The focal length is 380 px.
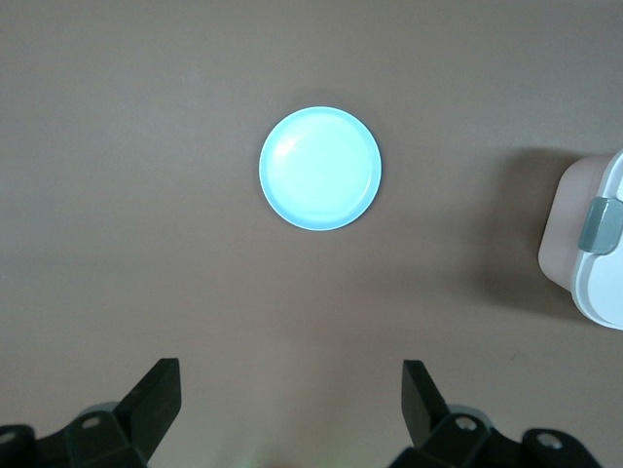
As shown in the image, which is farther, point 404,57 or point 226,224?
point 226,224

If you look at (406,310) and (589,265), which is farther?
(406,310)

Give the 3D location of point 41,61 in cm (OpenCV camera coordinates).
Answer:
(-42.7, -27.5, 58.5)

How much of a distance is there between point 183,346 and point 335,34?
1.848ft

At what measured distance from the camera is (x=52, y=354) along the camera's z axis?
0.672 m

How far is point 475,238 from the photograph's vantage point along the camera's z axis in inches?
23.46

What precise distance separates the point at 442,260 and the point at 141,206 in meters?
0.497

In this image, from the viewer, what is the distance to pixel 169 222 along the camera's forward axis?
24.35 inches

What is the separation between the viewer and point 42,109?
1.959 ft

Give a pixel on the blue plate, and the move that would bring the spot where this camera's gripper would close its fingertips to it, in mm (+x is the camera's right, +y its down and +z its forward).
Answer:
(321, 169), offset (21, -169, 419)

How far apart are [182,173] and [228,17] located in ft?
0.801

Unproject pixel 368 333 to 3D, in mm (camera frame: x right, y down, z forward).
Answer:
(90, 161, 633)

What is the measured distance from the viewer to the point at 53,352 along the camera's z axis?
671mm

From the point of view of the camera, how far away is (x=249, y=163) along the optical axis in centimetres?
59.4

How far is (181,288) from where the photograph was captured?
2.090 ft

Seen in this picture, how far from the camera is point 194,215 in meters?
0.614

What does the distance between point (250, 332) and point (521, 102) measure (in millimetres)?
559
